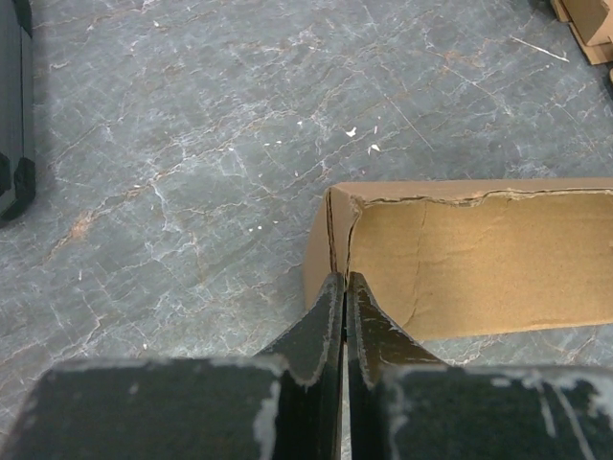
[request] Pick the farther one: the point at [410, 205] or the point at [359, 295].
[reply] The point at [410, 205] is deeper.
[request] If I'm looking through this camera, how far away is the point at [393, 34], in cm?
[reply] The camera is 39.8 cm from the point at [393, 34].
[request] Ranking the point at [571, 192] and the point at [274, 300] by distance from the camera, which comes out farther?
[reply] Probably the point at [274, 300].
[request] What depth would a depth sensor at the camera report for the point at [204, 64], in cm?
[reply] Roughly 37.6 cm from the viewpoint.
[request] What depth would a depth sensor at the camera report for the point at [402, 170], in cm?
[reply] 36.4 cm from the camera.
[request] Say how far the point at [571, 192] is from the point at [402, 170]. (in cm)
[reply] It's about 20.5 cm.
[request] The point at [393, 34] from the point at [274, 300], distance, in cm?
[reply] Best guess: 27.8 cm.
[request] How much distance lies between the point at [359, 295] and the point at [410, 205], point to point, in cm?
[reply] They're about 6.5 cm apart.
